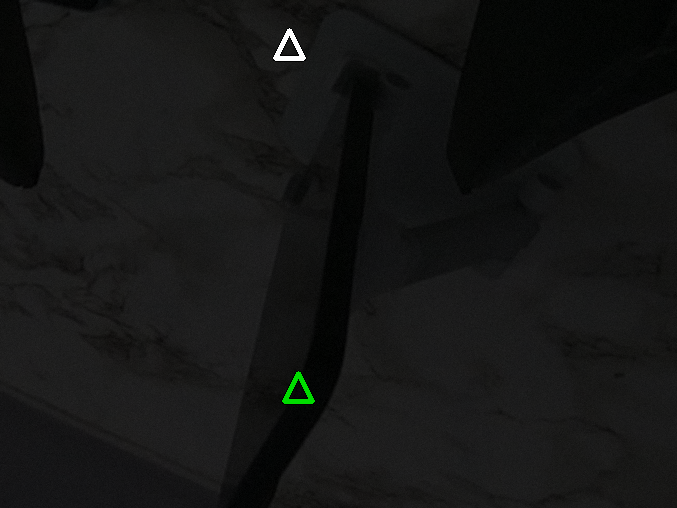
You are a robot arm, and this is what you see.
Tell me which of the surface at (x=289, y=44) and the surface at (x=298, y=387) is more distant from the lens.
The surface at (x=289, y=44).
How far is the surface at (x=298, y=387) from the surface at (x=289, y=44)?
Around 201 millimeters.
